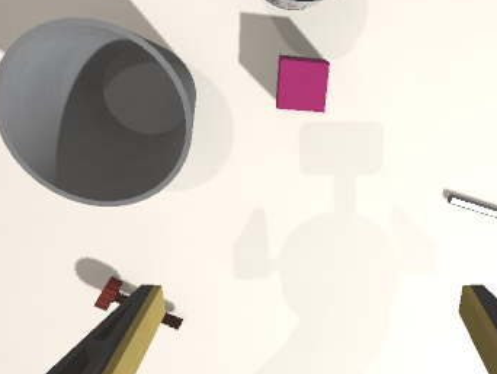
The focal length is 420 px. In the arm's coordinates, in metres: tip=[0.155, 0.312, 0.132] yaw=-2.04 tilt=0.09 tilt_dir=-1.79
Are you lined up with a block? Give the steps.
Block: at (301, 83)
Going straight down, the gripper lands at: (288, 137)
Error right in the image ≈ 0.008 m
Error up in the image ≈ 0.041 m
Image right, in the arm's axes = (cos(yaw), sin(yaw)) = (cos(-2.04), sin(-2.04)) = (-0.452, -0.892)
Image up, in the arm's axes = (-sin(yaw), cos(yaw)) = (0.892, -0.452)
Move = error right × image right + error up × image up = 0.008 × (-0.452, -0.892) + 0.041 × (0.892, -0.452) = (0.033, -0.026) m
Target = tip + move = (0.155, 0.312) + (0.033, -0.026) = (0.188, 0.286) m
Distance to move = √(0.033² + (-0.026)²) = 0.042 m
Lined up (within 0.02 m)? 0.042 ≥ 0.02, so no
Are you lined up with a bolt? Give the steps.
Bolt: at (114, 296)
Going straight down, the gripper lands at: (288, 137)
Error right in the image ≈ -0.132 m
Error up in the image ≈ -0.111 m
Image right, in the arm's axes = (cos(yaw), sin(yaw)) = (cos(-2.04), sin(-2.04)) = (-0.452, -0.892)
Image up, in the arm's axes = (-sin(yaw), cos(yaw)) = (0.892, -0.452)
Move = error right × image right + error up × image up = -0.132 × (-0.452, -0.892) + (-0.111) × (0.892, -0.452) = (-0.039, 0.168) m
Target = tip + move = (0.155, 0.312) + (-0.039, 0.168) = (0.116, 0.480) m
Distance to move = √((-0.039)² + 0.168²) = 0.172 m
Lined up (within 0.02 m)? 0.172 ≥ 0.02, so no
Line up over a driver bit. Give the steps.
Driver bit: at (483, 208)
Going straight down, the gripper lands at: (288, 137)
Error right in the image ≈ 0.150 m
Error up in the image ≈ -0.059 m
Image right, in the arm's axes = (cos(yaw), sin(yaw)) = (cos(-2.04), sin(-2.04)) = (-0.452, -0.892)
Image up, in the arm's axes = (-sin(yaw), cos(yaw)) = (0.892, -0.452)
Move = error right × image right + error up × image up = 0.150 × (-0.452, -0.892) + (-0.059) × (0.892, -0.452) = (-0.120, -0.107) m
Target = tip + move = (0.155, 0.312) + (-0.120, -0.107) = (0.035, 0.205) m
Distance to move = √((-0.120)² + (-0.107)²) = 0.161 m
Already lined up (within 0.02 m)? 0.161 ≥ 0.02, so no
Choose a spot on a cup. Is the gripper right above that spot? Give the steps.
Cup: at (95, 111)
Going straight down, the gripper lands at: (288, 137)
Error right in the image ≈ -0.121 m
Error up in the image ≈ 0.025 m
Image right, in the arm's axes = (cos(yaw), sin(yaw)) = (cos(-2.04), sin(-2.04)) = (-0.452, -0.892)
Image up, in the arm's axes = (-sin(yaw), cos(yaw)) = (0.892, -0.452)
Move = error right × image right + error up × image up = -0.121 × (-0.452, -0.892) + 0.025 × (0.892, -0.452) = (0.077, 0.097) m
Target = tip + move = (0.155, 0.312) + (0.077, 0.097) = (0.232, 0.409) m
Distance to move = √(0.077² + 0.097²) = 0.124 m
Lined up (within 0.02 m)? 0.124 ≥ 0.02, so no
